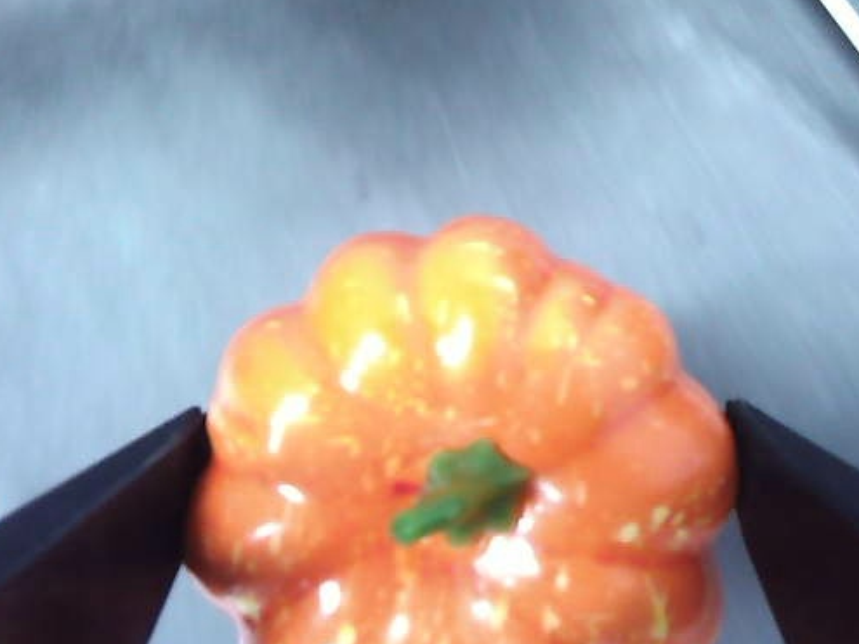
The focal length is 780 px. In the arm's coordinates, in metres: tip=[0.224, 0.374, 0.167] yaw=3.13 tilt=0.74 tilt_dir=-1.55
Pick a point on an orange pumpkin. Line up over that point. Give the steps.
Orange pumpkin: at (472, 460)
Going straight down, the gripper lands at: (471, 430)
Offset right in the picture ≈ 0.000 m
Offset up in the picture ≈ -0.007 m
Picture right, in the arm's axes = (cos(yaw), sin(yaw)) = (cos(3.13), sin(3.13)) = (-1.000, 0.012)
Picture up, in the arm's axes = (-sin(yaw), cos(yaw)) = (-0.012, -1.000)
Move = offset right × picture right + offset up × picture up = 0.000 × (-1.000, 0.012) + (-0.007) × (-0.012, -1.000) = (0.000, 0.007) m
Goal = tip + move = (0.224, 0.374) + (0.000, 0.007) = (0.224, 0.381) m
Distance to move = √(0.000² + 0.007²) = 0.007 m
Lined up to begin with (within 0.02 m)? 0.007 < 0.02, so yes
